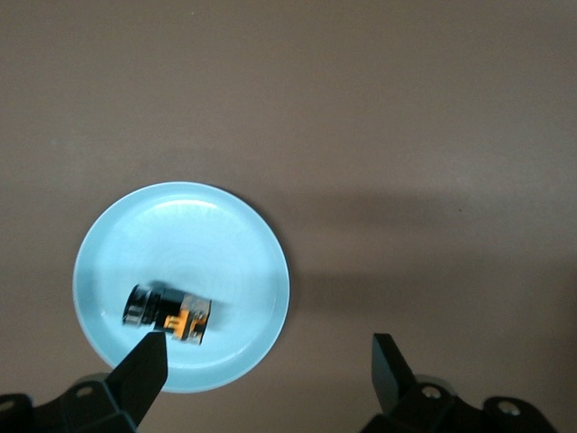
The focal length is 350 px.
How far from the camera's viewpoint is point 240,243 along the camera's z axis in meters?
0.31

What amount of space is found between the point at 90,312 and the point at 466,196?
355mm

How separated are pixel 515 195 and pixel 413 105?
0.13 m

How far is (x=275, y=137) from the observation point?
0.31m

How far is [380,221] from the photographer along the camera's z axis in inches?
12.58

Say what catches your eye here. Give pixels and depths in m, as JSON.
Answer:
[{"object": "blue plate", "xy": [261, 244], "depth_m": 0.309}, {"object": "orange switch", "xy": [167, 314], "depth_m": 0.284}]

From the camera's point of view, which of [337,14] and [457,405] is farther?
[337,14]

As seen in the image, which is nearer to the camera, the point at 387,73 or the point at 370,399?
the point at 387,73

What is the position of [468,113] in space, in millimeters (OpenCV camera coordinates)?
(160, -97, 313)

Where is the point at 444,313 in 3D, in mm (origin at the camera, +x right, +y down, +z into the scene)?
(144, 88, 328)

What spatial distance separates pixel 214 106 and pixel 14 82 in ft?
0.57

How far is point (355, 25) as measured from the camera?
0.30m

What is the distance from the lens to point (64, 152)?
0.31 meters

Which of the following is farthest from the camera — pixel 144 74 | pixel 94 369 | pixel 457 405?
pixel 94 369

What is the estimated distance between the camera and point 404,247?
0.32 m

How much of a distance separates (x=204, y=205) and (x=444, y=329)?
9.93 inches

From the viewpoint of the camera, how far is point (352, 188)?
31.6 centimetres

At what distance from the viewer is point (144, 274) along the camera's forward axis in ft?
1.03
